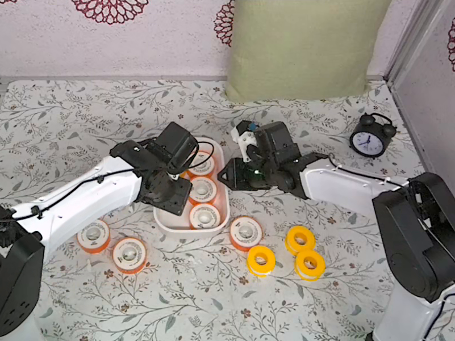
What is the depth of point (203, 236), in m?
0.928
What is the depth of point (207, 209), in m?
0.947
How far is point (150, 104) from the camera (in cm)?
118.7
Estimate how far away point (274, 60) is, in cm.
105.8
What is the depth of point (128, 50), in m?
1.214
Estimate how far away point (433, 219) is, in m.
0.556
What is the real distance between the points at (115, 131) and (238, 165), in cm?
38.4
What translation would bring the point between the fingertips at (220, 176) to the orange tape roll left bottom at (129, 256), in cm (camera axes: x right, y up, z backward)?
-20.1, -16.0, 6.5
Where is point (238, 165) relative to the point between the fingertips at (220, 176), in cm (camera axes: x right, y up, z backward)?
2.8, 3.6, 9.6
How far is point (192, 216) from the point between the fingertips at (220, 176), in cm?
11.0
